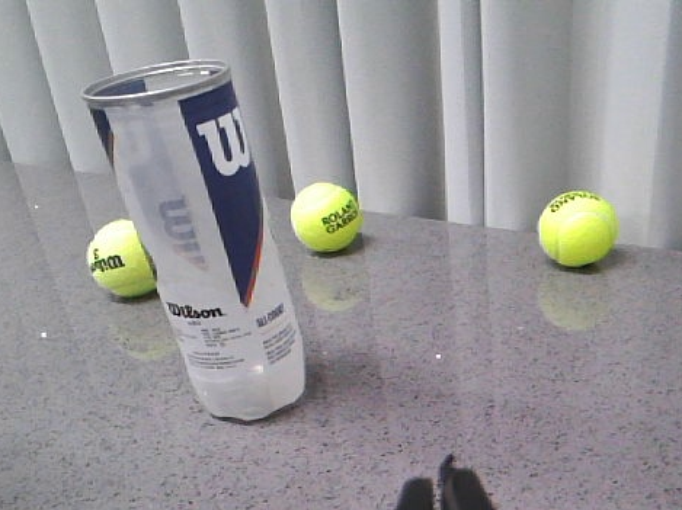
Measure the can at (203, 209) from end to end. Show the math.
Physical span ≈ 20.9 cm
Opposite edges: (150, 67), (278, 407)
Apparent span = sqrt((278 - 150)^2 + (407 - 67)^2) = 363 px
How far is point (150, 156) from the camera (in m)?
0.353
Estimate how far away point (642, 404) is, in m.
0.452
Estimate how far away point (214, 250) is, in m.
0.387
